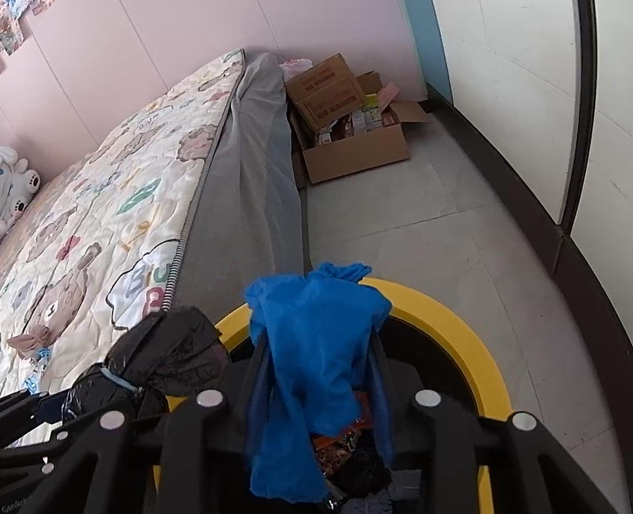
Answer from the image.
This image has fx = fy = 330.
**Question:** For this image, is the limp blue glove at (311, 360) less than 5 centimetres away from the camera?
**Answer:** no

**Question:** Looking at this photo, would you say pixel (71, 157) is nearer to the camera than pixel (151, 24)?
**Answer:** no

**Question:** What's the range from the camera to the open cardboard box at (360, 157)?
**Answer:** approx. 130.8 centimetres

**Question:** what is distance between the open cardboard box at (360, 157) and the limp blue glove at (311, 360)
**Answer:** approx. 130.1 centimetres

**Question:** 50 centimetres: is pixel (269, 140) farther than that from the camera?
**Answer:** yes

